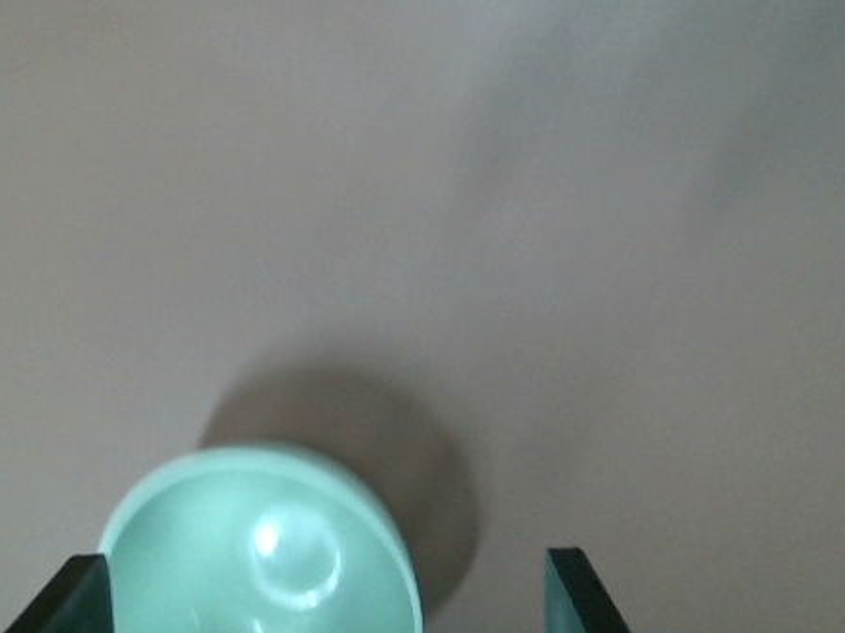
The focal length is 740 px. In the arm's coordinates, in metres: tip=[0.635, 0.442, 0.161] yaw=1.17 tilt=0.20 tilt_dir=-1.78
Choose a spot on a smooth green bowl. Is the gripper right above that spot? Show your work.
Smooth green bowl: at (269, 616)
Where the gripper would land: (424, 374)
Gap right in the image: about -0.062 m
Gap up in the image: about -0.099 m
Image right, in the arm's axes = (cos(yaw), sin(yaw)) = (cos(1.17), sin(1.17)) = (0.390, 0.921)
Image up, in the arm's axes = (-sin(yaw), cos(yaw)) = (-0.921, 0.390)
Move = gap right * image right + gap up * image up = -0.062 * (0.390, 0.921) + (-0.099) * (-0.921, 0.390) = (0.067, -0.096) m
Target = tip + move = (0.635, 0.442) + (0.067, -0.096) = (0.702, 0.346) m
Length of the move = sqrt(0.067^2 + (-0.096)^2) = 0.117 m
Lined up (within 0.02 m)? 0.117 >= 0.02, so no
